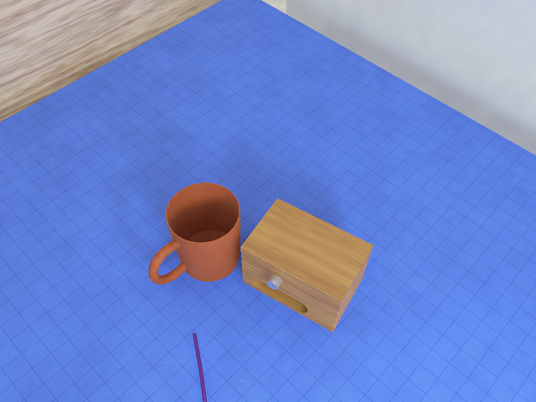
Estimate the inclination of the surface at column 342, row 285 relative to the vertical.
90°

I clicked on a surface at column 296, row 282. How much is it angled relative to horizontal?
89°

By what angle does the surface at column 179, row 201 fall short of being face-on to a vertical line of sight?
89°

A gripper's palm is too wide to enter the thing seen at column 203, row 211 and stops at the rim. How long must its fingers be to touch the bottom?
0.086 metres

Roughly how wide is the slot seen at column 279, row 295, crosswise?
0.023 metres

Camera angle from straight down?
37°

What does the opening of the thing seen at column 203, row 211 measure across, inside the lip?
0.075 metres

